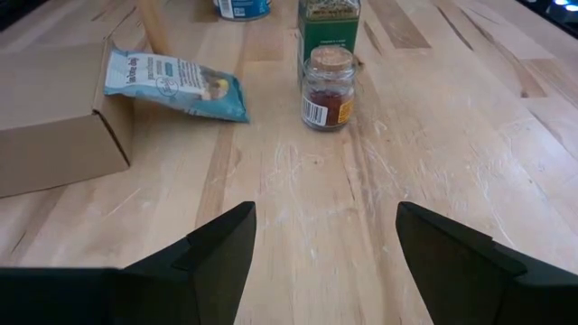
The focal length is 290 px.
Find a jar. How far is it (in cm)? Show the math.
Location: (328, 85)
Edge pixels: (328, 46), (328, 130)
Apparent span = 130 - 46 = 84 px
Physical span ≈ 6.3 cm
Depth = focal length * physical span / apparent span = 290 * 6.3 / 84 = 21.8 cm
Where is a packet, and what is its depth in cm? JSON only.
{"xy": [163, 79], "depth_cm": 21.5}
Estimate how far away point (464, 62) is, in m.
0.323
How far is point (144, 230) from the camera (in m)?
0.181
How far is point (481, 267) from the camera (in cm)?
6.2
